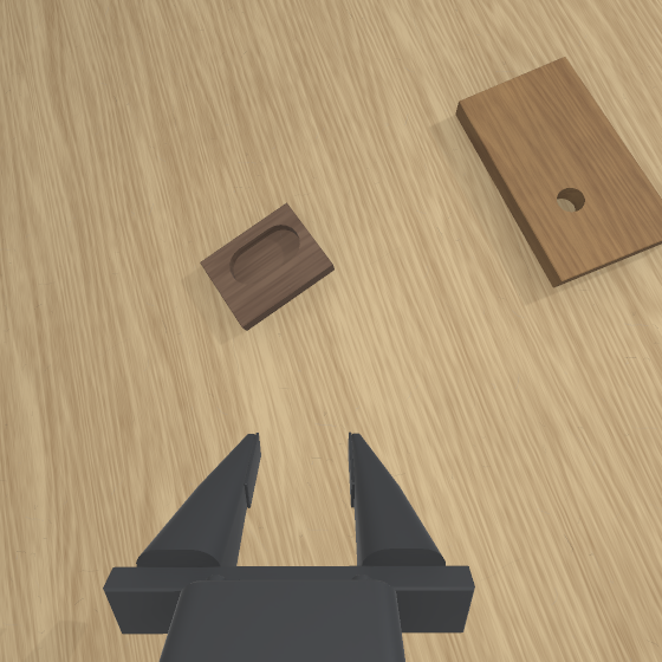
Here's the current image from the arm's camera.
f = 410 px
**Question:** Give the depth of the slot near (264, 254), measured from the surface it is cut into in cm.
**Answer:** 0.7

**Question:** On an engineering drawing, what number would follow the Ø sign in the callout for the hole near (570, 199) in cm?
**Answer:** 1.6

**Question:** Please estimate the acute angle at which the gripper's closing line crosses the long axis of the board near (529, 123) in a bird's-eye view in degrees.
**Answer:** 69

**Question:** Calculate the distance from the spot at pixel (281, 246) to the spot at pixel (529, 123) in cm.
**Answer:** 17.3

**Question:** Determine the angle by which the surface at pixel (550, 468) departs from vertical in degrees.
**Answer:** 90

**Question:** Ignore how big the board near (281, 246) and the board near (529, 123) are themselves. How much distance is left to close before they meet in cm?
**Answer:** 11.6

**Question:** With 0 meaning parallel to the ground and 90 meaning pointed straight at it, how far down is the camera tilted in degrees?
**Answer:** 76

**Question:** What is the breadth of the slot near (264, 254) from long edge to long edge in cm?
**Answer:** 2.7

